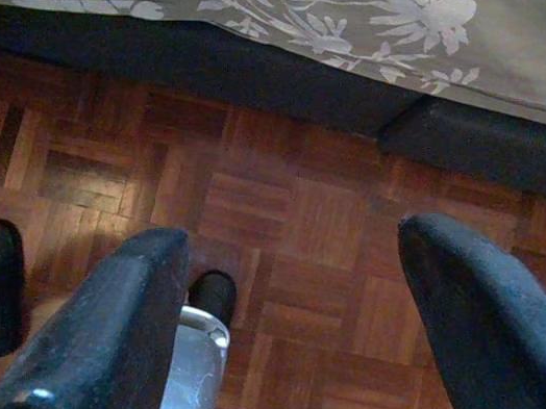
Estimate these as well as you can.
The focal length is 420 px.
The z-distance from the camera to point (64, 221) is 0.662m.
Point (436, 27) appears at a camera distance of 0.330m.
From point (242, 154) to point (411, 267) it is 0.597m.
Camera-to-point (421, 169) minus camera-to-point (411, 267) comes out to 0.600m.
